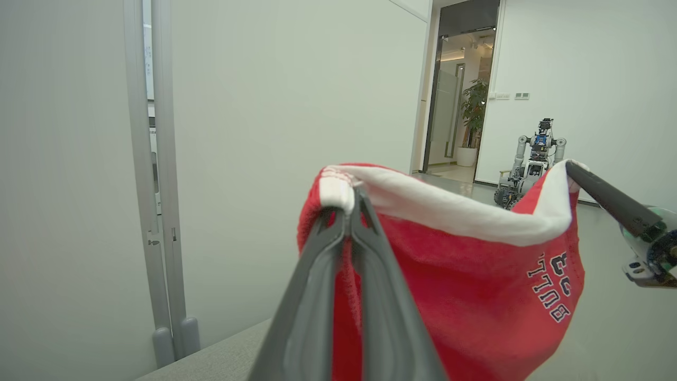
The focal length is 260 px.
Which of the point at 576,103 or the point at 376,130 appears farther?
the point at 576,103

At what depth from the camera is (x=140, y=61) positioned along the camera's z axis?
51.7 cm

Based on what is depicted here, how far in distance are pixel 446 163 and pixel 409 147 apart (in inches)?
168.73

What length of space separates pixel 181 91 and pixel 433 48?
15.093 feet

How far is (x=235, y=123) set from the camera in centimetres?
66.8

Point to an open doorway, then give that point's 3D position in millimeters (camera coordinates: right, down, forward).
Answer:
(459, 80), at (2181, -1830, 4617)

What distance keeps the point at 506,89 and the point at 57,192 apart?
431.6 cm

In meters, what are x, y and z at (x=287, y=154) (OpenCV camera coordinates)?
(-0.153, -0.084, 0.785)

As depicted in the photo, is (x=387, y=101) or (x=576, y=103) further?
(x=576, y=103)

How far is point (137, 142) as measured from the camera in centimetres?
54.2

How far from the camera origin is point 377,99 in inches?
38.94

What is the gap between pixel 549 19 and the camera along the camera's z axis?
300.5 centimetres

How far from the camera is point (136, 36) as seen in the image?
50.4cm

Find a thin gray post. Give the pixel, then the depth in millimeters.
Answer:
(165,158), 581 millimeters

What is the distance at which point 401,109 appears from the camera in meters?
1.099

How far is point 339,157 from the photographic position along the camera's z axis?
0.910m

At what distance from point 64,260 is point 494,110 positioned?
4336 mm

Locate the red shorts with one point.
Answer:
(476,274)

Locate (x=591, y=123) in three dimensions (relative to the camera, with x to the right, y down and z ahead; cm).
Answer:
(285.0, -66.3, 280.2)

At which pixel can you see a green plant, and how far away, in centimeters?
(473, 110), 452.3 centimeters

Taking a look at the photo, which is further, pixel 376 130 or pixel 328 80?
pixel 376 130
